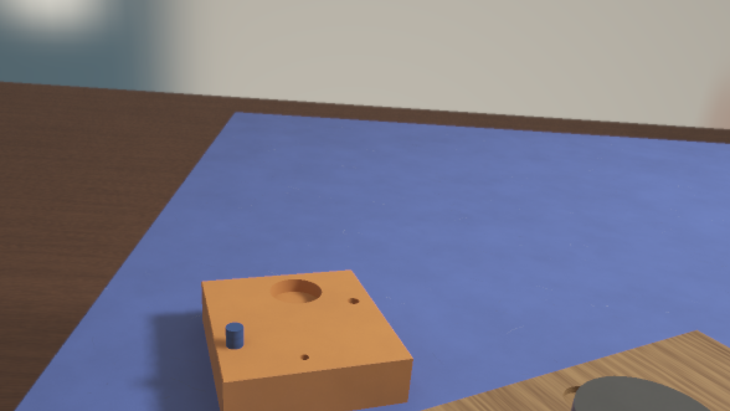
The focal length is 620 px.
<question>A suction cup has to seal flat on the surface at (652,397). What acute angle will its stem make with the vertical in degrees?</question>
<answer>approx. 0°</answer>
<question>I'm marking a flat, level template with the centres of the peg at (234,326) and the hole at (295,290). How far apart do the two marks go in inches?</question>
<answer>approx. 3 inches</answer>
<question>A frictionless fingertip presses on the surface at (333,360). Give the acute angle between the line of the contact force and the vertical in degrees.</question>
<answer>approx. 1°</answer>
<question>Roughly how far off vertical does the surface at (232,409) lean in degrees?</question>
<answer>approx. 0°</answer>
